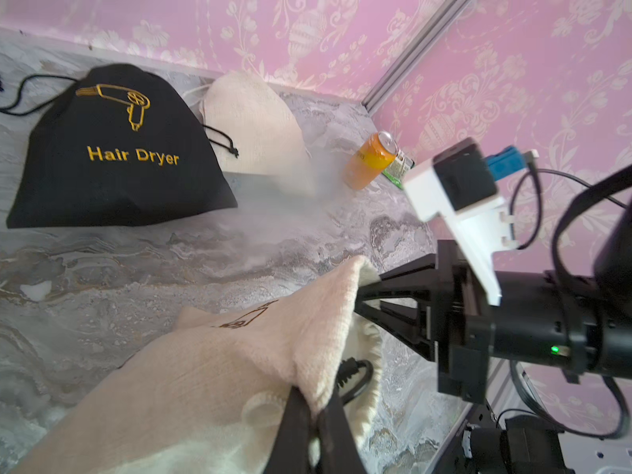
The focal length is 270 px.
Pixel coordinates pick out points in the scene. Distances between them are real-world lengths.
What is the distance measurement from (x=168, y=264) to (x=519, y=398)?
2.475 ft

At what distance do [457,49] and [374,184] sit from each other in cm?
37.5

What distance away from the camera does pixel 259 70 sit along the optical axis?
573 mm

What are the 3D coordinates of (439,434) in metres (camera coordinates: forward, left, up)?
(0.444, -0.203, -0.304)

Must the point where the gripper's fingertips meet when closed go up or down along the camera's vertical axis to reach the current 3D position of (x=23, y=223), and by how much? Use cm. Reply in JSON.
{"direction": "up", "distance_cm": 6.0}

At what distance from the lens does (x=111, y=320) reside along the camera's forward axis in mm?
274

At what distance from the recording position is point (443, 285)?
0.179 metres

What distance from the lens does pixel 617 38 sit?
47.0cm

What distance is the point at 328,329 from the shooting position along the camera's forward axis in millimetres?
97

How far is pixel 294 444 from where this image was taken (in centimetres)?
6.4

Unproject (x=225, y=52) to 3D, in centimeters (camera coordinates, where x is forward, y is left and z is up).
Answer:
(50.6, 17.5, 33.3)

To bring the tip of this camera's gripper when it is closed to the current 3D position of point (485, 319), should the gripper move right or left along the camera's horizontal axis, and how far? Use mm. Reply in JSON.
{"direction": "right", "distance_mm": 96}

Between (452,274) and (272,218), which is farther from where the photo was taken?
(272,218)

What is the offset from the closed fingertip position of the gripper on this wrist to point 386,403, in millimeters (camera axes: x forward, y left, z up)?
(318, -109, -190)

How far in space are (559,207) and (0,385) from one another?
2.846 feet

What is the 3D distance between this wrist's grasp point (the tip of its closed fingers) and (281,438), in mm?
31

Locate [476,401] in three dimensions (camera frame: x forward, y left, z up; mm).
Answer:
(167, -100, -95)

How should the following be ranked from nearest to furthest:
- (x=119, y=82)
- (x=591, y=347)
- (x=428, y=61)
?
(x=591, y=347) < (x=119, y=82) < (x=428, y=61)

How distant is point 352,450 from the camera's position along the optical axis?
0.062 metres

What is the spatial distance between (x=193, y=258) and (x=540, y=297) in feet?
1.137

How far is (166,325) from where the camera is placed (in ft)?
0.981

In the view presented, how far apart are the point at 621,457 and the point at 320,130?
655 mm

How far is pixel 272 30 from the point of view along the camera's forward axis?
50.6 centimetres

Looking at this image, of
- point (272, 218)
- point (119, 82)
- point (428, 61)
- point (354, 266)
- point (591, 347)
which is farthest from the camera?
point (428, 61)

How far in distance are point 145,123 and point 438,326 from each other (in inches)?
14.36

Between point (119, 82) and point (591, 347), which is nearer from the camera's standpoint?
point (591, 347)

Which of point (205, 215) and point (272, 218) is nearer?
point (205, 215)
